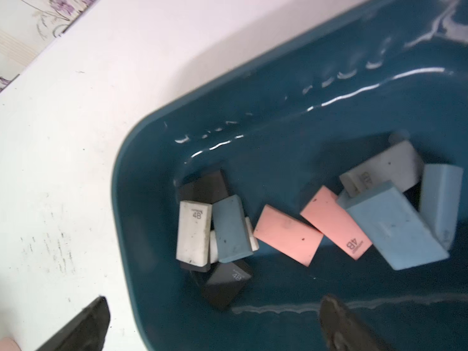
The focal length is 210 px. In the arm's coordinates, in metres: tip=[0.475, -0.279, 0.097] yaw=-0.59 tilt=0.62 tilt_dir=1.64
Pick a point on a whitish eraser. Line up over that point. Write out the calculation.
Whitish eraser: pixel (397, 164)
Going straight down, the gripper lands at: (258, 253)
Offset right in the picture: about 0.086 m
Offset up in the picture: about 0.062 m
Picture right, in the arm's axes = (cos(yaw), sin(yaw)) = (cos(-0.59), sin(-0.59)) = (0.831, -0.556)
Picture up, in the arm's axes = (-sin(yaw), cos(yaw)) = (0.556, 0.831)
Move = offset right * picture right + offset up * picture up = 0.086 * (0.831, -0.556) + 0.062 * (0.556, 0.831) = (0.106, 0.004) m
New position = tip + move = (0.475, -0.279) + (0.106, 0.004) = (0.581, -0.275) m
Distance to move = sqrt(0.106^2 + 0.004^2) = 0.106 m
Lined up before the move (within 0.02 m)? 0.106 >= 0.02, so no
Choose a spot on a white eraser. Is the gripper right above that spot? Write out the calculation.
White eraser: pixel (195, 212)
Going straight down, the gripper lands at: (258, 253)
Offset right in the picture: about -0.043 m
Offset up in the picture: about 0.032 m
Picture right, in the arm's axes = (cos(yaw), sin(yaw)) = (cos(-0.59), sin(-0.59)) = (0.831, -0.556)
Picture up, in the arm's axes = (-sin(yaw), cos(yaw)) = (0.556, 0.831)
Move = offset right * picture right + offset up * picture up = -0.043 * (0.831, -0.556) + 0.032 * (0.556, 0.831) = (-0.018, 0.050) m
New position = tip + move = (0.475, -0.279) + (-0.018, 0.050) = (0.457, -0.229) m
Distance to move = sqrt((-0.018)^2 + 0.050^2) = 0.053 m
Lined up (within 0.02 m)? 0.053 >= 0.02, so no
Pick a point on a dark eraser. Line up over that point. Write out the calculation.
Dark eraser: pixel (207, 190)
Going straight down, the gripper lands at: (258, 253)
Offset right in the picture: about -0.040 m
Offset up in the picture: about 0.049 m
Picture right, in the arm's axes = (cos(yaw), sin(yaw)) = (cos(-0.59), sin(-0.59)) = (0.831, -0.556)
Picture up, in the arm's axes = (-sin(yaw), cos(yaw)) = (0.556, 0.831)
Move = offset right * picture right + offset up * picture up = -0.040 * (0.831, -0.556) + 0.049 * (0.556, 0.831) = (-0.006, 0.063) m
New position = tip + move = (0.475, -0.279) + (-0.006, 0.063) = (0.469, -0.216) m
Distance to move = sqrt((-0.006)^2 + 0.063^2) = 0.063 m
Lined up before the move (within 0.02 m)? 0.063 >= 0.02, so no
